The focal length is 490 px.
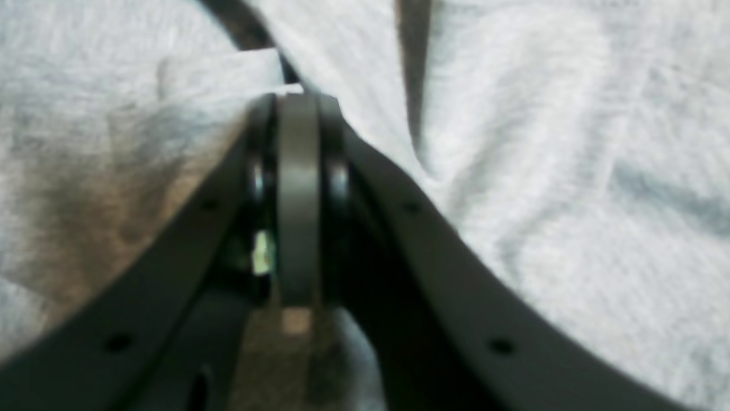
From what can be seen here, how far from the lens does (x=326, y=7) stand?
121 millimetres

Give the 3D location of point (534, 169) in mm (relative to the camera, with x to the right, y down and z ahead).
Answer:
(44, -10, 135)

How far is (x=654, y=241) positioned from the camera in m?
0.146

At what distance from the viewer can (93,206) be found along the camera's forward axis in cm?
12.6

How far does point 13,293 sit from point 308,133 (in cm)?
11.1

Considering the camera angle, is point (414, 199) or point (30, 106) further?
point (30, 106)

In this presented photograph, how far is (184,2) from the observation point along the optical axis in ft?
0.445

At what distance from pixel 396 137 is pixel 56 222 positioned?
3.69 inches

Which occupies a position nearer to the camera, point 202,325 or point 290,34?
point 202,325

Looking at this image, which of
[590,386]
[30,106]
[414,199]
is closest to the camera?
[590,386]

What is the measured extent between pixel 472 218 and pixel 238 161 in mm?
67

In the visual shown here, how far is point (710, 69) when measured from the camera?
0.137 metres

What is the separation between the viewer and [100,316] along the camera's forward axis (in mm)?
61

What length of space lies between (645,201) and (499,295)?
0.094 meters

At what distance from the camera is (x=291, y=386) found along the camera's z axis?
0.141m

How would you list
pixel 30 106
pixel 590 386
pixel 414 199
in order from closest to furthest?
pixel 590 386 < pixel 414 199 < pixel 30 106

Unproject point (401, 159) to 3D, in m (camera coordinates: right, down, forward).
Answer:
(0.009, -0.012, 0.131)

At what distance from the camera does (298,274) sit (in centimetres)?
9.6

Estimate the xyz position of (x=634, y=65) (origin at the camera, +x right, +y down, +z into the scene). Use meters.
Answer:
(0.069, -0.037, 0.134)

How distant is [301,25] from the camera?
0.115 meters

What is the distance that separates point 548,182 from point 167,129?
0.333 ft

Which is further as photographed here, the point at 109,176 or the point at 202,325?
the point at 109,176

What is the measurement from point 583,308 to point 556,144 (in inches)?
1.84
